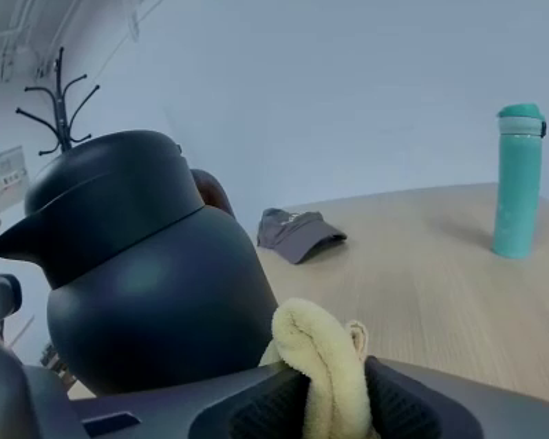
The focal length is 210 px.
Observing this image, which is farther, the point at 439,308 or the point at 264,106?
the point at 264,106

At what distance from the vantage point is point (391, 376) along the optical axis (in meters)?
0.063

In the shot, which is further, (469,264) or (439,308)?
(469,264)

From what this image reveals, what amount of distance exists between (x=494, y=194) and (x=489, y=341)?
0.582 m

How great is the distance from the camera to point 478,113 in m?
0.493

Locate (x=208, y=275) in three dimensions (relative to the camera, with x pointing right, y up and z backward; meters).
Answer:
(-0.030, -0.024, -0.094)

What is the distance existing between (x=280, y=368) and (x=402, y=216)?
1.639 ft

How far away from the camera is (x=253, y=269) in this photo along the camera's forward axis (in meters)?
0.125

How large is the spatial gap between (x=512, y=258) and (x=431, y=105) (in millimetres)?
652

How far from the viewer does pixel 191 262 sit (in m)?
0.093

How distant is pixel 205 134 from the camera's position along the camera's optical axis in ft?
3.537

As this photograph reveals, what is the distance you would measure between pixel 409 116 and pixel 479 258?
632 millimetres

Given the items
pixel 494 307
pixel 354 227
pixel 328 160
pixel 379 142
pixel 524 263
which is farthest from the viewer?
pixel 328 160

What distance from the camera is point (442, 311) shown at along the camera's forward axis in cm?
16.4

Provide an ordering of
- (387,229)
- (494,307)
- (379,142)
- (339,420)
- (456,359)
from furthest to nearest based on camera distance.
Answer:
(379,142)
(387,229)
(494,307)
(456,359)
(339,420)

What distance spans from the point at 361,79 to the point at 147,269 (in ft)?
2.870

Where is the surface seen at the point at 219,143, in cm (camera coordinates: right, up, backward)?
(-27.8, 37.2, -106.0)

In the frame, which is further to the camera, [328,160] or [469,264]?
[328,160]

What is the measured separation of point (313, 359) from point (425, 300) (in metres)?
0.196

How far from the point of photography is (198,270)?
9.3 centimetres

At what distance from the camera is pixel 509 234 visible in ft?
0.582

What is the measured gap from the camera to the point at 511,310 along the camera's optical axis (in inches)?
4.50

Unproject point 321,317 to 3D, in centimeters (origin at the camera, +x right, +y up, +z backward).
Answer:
(1.9, -4.4, -8.5)
